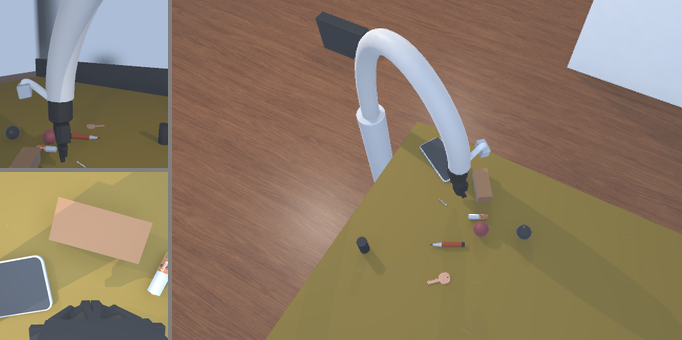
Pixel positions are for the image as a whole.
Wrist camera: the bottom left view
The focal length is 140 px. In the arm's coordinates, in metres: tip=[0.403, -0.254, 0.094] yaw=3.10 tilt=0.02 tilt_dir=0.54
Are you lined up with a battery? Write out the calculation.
Battery: pixel (163, 273)
Spot straight below the gripper: (88, 295)
Offset right in the picture: about 0.083 m
Offset up in the picture: about 0.030 m
Picture right, in the arm's axes = (cos(yaw), sin(yaw)) = (cos(3.10), sin(3.10)) = (-0.999, 0.042)
Picture up, in the arm's axes = (-sin(yaw), cos(yaw)) = (-0.042, -0.999)
Move = offset right * picture right + offset up * picture up = 0.083 * (-0.999, 0.042) + 0.030 * (-0.042, -0.999) = (-0.084, -0.026) m
New position = tip + move = (0.403, -0.254) + (-0.084, -0.026) = (0.319, -0.280) m
Length of the move = sqrt((-0.084)^2 + (-0.026)^2) = 0.088 m
Lined up (within 0.02 m)? 0.088 >= 0.02, so no
